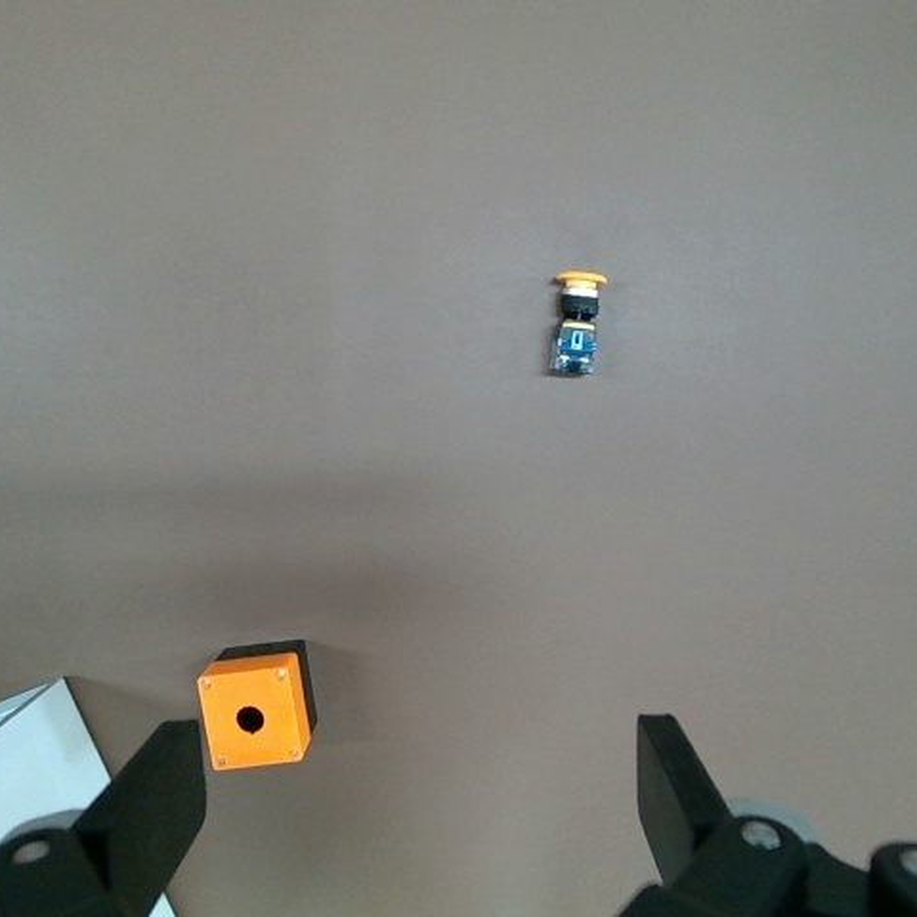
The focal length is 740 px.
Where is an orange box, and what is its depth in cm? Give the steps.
Position in the image: (258, 705)
Edges: (204, 714), (312, 698)
Apparent size = sqrt((312 - 204)^2 + (714 - 698)^2) = 109 px
True size: about 8.3 cm
Depth = focal length * true size / apparent size = 740 * 8.3 / 109 = 56.3 cm
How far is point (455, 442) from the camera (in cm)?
61.1
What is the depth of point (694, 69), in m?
0.574
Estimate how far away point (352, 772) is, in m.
0.646
